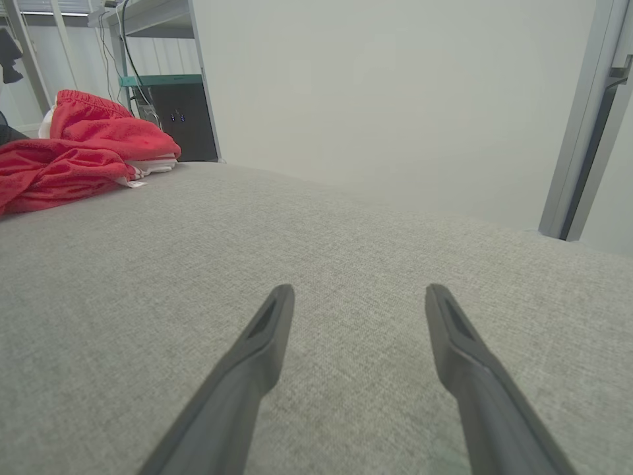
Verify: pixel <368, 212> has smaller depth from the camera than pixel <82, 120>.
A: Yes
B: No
A
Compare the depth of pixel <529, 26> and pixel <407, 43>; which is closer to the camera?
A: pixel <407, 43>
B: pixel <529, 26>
B
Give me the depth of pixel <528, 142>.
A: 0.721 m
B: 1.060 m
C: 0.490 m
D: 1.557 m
C
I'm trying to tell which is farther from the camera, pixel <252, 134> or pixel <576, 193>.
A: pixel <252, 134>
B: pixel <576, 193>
A
